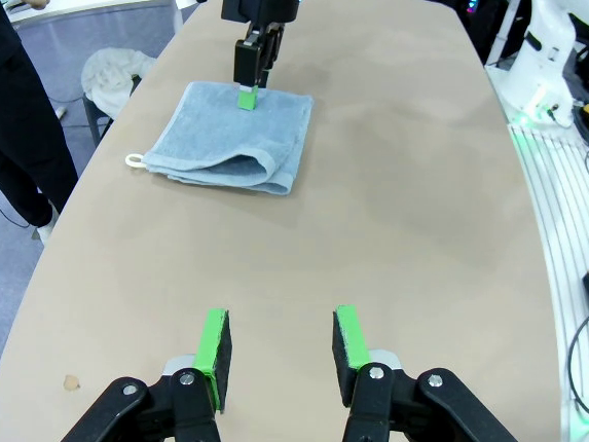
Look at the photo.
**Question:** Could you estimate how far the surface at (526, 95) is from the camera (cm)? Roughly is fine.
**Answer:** 72

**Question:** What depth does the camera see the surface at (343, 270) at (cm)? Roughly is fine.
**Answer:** 37

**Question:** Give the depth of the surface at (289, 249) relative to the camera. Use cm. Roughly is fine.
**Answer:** 38

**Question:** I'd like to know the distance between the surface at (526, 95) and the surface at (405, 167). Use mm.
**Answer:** 528

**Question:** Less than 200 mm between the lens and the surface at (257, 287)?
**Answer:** No.

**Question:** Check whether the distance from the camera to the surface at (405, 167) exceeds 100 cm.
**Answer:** No.

